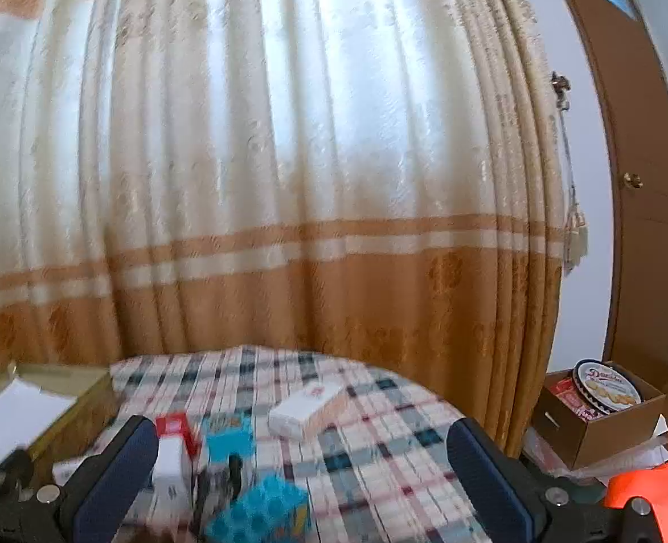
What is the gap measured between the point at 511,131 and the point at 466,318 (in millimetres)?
410

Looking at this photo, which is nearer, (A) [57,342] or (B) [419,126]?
(A) [57,342]

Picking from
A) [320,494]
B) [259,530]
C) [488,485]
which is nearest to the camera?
[488,485]

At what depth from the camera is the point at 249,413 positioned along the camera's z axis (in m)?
0.340

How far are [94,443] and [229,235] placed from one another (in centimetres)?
37.6

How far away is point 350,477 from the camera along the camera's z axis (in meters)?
0.234

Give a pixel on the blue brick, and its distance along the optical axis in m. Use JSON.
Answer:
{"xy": [258, 524], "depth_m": 0.152}

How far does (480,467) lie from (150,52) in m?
0.705

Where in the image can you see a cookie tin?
(606,387)

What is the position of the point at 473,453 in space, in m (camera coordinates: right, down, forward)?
(0.040, 0.048, 0.081)

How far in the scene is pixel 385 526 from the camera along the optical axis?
7.04 inches

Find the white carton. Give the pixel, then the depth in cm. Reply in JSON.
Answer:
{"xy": [307, 410], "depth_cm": 30.0}

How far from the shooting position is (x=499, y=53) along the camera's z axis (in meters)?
0.602

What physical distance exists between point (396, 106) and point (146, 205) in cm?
48.8

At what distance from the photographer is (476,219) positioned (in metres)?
0.640

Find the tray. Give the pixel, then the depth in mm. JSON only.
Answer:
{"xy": [82, 399], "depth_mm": 263}

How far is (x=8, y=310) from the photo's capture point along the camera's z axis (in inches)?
19.42

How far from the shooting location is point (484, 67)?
0.588m

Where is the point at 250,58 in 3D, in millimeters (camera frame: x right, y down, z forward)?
(-126, -357, 492)

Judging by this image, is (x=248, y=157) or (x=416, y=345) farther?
(x=416, y=345)

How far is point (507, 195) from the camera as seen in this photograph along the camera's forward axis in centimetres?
62.5
